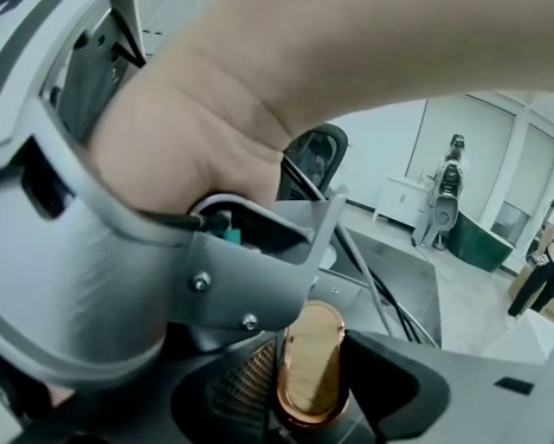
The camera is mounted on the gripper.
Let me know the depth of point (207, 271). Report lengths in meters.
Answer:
~0.065 m
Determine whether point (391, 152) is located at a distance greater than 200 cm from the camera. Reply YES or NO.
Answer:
YES
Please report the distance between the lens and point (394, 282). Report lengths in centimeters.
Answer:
~23.9 cm
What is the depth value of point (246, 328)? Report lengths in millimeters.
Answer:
~73 mm
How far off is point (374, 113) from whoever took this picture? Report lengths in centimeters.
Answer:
~266.7 cm
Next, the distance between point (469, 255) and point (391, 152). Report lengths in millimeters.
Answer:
~2141 mm
